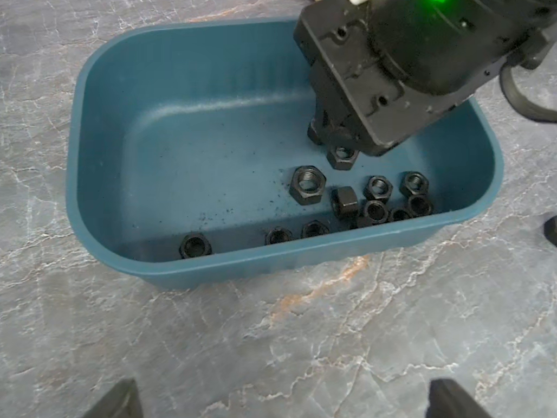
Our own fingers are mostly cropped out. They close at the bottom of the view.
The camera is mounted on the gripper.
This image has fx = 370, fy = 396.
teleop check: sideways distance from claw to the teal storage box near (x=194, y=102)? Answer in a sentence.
The TCP must translate sideways to align with the teal storage box, by 68 mm left.
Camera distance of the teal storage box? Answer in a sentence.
From the lens, the teal storage box is about 293 mm away.
